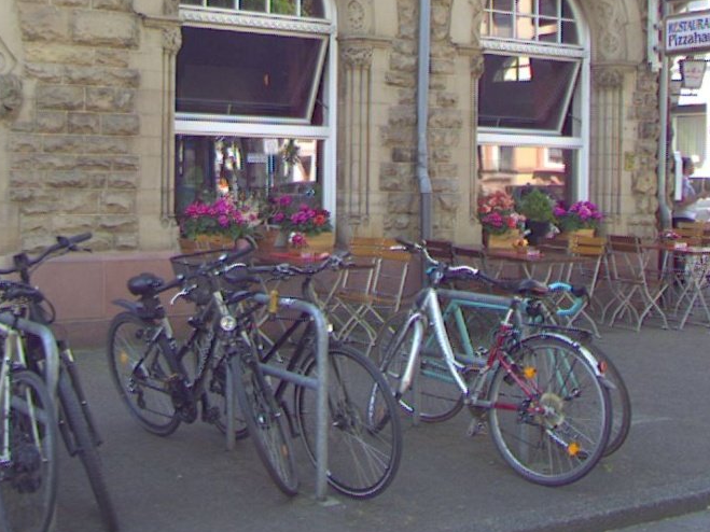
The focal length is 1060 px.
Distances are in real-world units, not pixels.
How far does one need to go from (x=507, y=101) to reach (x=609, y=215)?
2.70 meters

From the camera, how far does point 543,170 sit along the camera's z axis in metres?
12.6

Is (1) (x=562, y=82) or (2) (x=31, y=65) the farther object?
(1) (x=562, y=82)

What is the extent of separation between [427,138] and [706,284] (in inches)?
214

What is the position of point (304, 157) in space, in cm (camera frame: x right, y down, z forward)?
(-52, -103, 1048)

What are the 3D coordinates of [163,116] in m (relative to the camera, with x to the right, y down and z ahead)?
(-1.61, -1.20, 8.75)

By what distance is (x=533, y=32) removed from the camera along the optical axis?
12.6 metres

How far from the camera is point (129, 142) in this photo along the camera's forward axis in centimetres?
853

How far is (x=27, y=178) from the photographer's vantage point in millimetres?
8015

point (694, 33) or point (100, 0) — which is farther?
point (694, 33)

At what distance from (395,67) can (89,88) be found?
3199 millimetres

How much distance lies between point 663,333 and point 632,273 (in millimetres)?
848

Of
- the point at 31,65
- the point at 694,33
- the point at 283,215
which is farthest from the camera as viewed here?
the point at 694,33

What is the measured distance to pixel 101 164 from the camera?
330 inches

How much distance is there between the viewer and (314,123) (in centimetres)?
1009

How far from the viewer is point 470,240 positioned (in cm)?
925

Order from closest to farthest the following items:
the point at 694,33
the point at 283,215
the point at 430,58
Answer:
the point at 283,215, the point at 430,58, the point at 694,33

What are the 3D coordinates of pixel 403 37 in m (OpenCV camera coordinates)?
(0.45, -2.13, 10.29)

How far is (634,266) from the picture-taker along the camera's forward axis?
10.9m

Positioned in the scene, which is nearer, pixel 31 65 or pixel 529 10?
pixel 31 65

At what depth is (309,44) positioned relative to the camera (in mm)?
10283

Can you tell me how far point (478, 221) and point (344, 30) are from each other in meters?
2.51

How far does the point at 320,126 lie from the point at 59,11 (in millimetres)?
2968
